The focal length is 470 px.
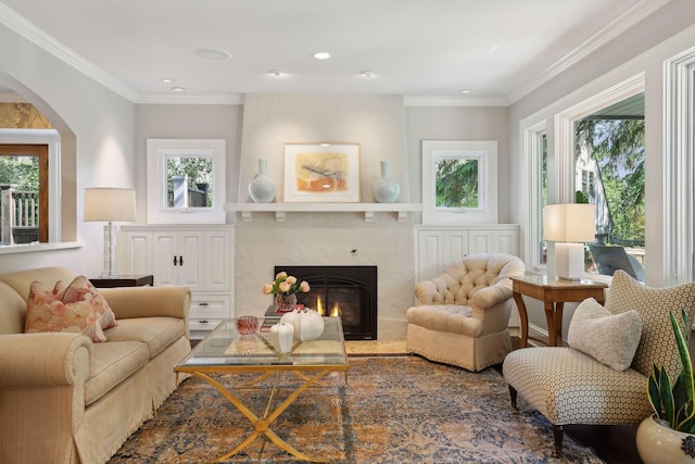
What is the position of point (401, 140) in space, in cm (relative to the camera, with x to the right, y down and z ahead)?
(58, -99, 505)

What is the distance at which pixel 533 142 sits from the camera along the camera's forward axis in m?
4.86

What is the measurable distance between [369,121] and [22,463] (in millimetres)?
4078

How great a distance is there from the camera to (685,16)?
8.83ft

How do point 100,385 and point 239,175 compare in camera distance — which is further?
point 239,175

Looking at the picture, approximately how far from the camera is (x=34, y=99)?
11.4ft

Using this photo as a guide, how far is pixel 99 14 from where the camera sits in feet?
10.1

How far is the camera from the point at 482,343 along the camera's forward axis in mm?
3732

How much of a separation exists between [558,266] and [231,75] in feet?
10.9

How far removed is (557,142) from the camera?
4.20 metres

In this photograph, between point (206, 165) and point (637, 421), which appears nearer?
point (637, 421)

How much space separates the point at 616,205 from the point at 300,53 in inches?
109

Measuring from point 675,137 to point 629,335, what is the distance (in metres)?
1.29

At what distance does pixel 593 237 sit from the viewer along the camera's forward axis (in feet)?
11.0

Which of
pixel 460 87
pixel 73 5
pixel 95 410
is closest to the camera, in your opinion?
pixel 95 410

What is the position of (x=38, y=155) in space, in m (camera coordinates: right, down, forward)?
(-3.49, -0.86, 5.26)

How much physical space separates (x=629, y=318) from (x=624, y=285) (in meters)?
0.37

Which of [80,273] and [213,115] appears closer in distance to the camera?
[80,273]

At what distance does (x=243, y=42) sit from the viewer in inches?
142

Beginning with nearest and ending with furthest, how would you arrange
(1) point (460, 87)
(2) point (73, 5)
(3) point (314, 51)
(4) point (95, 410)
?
(4) point (95, 410), (2) point (73, 5), (3) point (314, 51), (1) point (460, 87)

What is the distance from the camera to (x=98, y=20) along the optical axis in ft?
10.4

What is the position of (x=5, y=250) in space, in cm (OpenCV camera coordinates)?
(-222, 12, 302)

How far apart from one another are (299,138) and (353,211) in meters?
0.99
